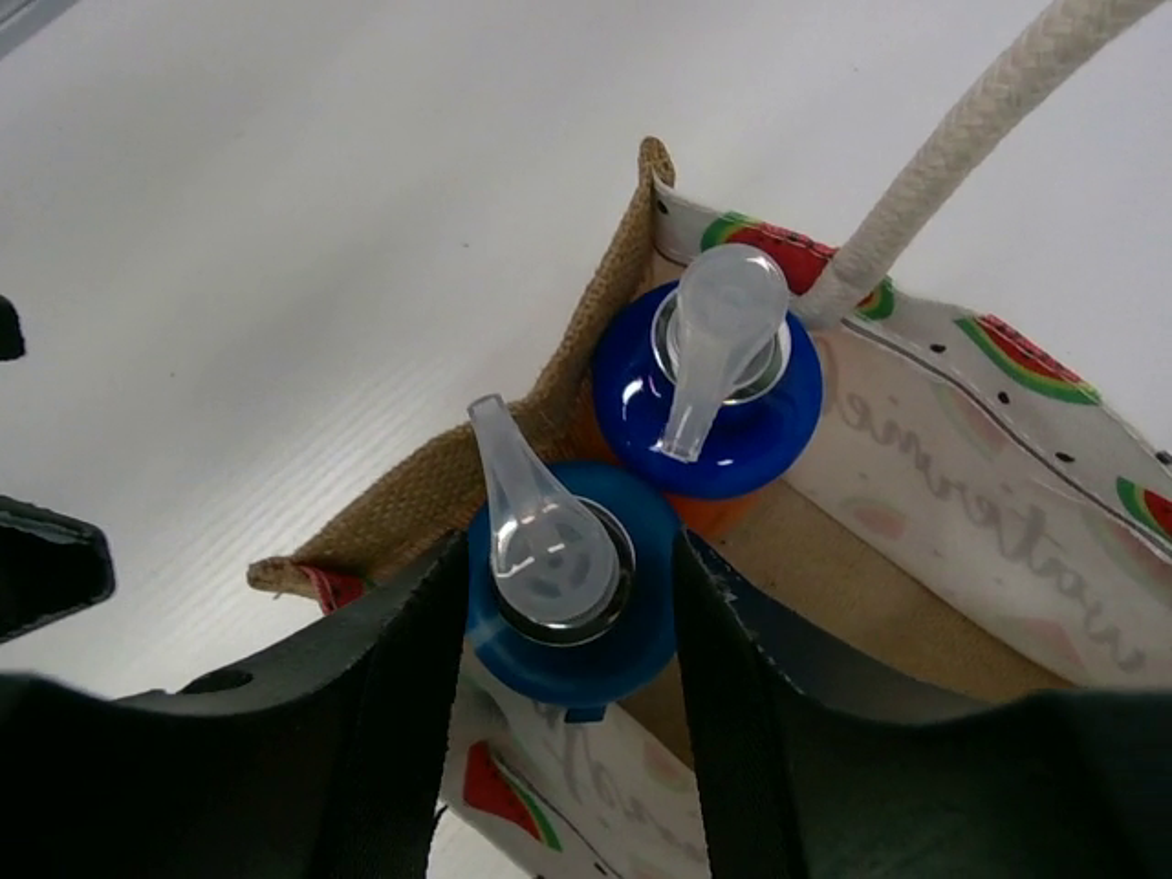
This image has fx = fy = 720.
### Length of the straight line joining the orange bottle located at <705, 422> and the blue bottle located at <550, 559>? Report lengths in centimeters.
3.6 centimeters

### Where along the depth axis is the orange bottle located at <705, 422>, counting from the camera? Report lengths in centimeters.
12.4 centimeters

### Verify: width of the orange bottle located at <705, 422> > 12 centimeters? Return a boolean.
false

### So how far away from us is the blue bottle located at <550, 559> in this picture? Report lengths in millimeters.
116 millimeters

